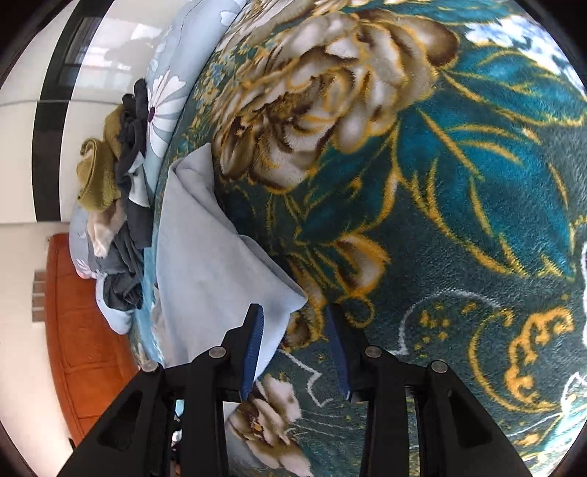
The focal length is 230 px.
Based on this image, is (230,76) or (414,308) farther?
(230,76)

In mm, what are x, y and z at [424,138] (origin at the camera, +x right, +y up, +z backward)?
(62, 53, -82)

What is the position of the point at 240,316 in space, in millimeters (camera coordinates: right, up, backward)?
(-40, -50, -166)

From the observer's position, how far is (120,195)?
0.369 metres

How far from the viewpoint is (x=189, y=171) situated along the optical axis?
20.0 cm

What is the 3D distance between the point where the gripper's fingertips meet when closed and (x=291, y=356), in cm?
4.2

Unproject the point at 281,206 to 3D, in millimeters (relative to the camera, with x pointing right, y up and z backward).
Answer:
(-7, 31, -149)

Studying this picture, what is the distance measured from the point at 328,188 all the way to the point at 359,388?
3.96 inches

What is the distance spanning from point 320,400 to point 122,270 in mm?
556

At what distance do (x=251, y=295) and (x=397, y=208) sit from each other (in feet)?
0.363

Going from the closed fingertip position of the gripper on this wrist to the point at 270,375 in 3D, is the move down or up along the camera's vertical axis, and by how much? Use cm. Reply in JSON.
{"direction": "down", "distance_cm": 6.6}

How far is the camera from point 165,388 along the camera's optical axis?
62 millimetres

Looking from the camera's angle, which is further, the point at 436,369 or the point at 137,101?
the point at 137,101

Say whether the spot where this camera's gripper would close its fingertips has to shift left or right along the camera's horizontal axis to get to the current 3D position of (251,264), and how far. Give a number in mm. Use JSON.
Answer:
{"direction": "left", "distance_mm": 29}

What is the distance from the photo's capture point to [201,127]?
243 millimetres

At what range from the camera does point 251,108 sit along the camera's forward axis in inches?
6.73

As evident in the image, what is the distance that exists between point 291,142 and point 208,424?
0.156m

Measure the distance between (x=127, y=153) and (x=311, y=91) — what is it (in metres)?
0.373

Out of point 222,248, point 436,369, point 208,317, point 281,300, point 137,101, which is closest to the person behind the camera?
point 436,369

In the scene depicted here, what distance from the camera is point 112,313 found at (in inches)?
25.77

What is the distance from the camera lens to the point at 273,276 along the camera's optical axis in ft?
0.466

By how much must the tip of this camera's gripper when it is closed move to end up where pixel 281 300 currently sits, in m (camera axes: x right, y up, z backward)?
(-0.008, 0.006, -0.011)

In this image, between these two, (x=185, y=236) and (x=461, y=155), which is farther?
(x=185, y=236)

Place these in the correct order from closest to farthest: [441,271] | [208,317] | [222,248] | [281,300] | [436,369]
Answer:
[436,369]
[441,271]
[281,300]
[222,248]
[208,317]

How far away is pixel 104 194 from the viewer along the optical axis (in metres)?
0.337

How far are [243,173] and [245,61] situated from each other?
15.0 cm

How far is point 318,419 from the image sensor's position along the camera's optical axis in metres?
0.131
